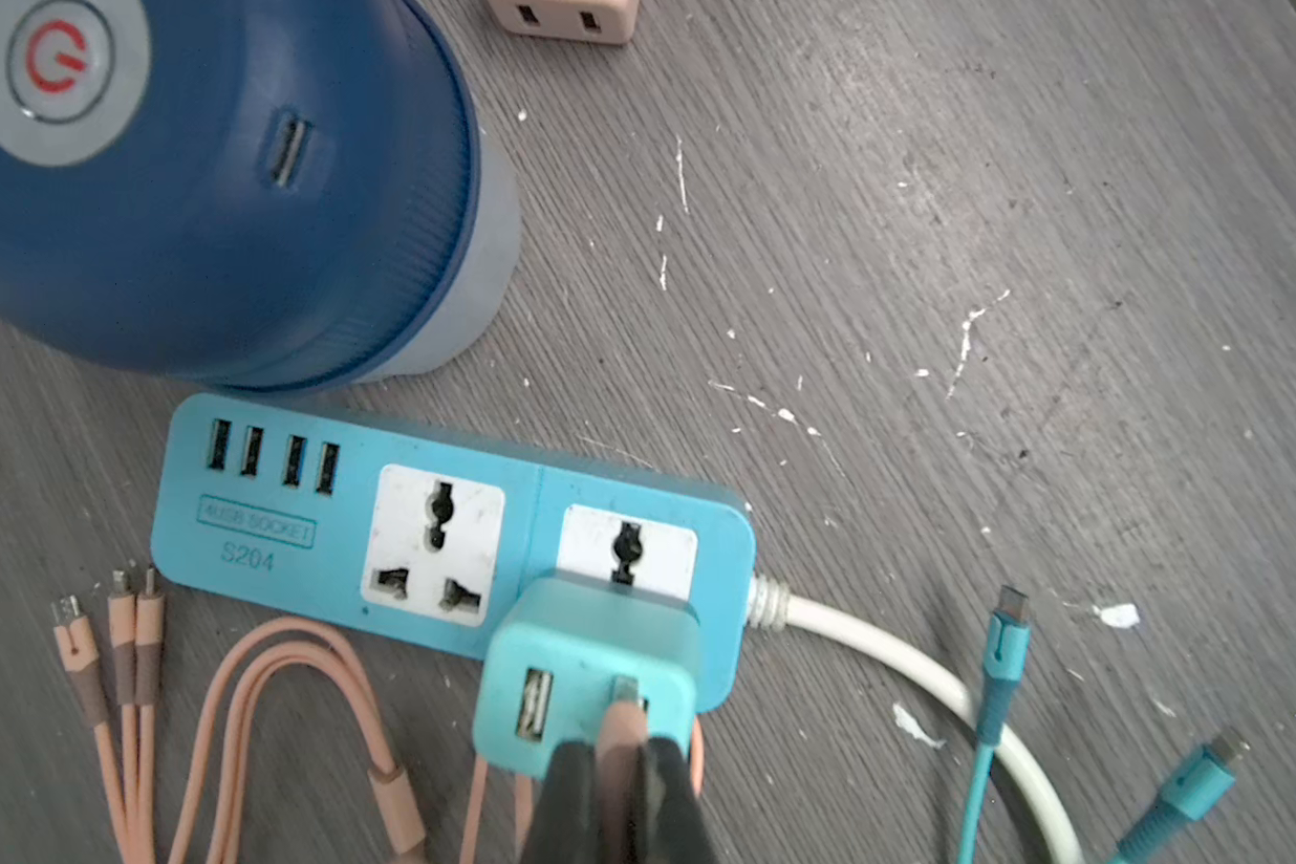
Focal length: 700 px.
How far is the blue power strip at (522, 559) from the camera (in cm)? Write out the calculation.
Actual size ≈ 15.3 cm
Opposite edges: (161, 486), (745, 605)
Size in pixels = √((745 − 161)² + (605 − 486)²) = 596 px
Distance = focal length × actual size / size in pixels = 700 × 15.3 / 596 = 18.0 cm
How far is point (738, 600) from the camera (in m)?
0.166
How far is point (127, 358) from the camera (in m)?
0.111
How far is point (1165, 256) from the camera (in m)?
0.186
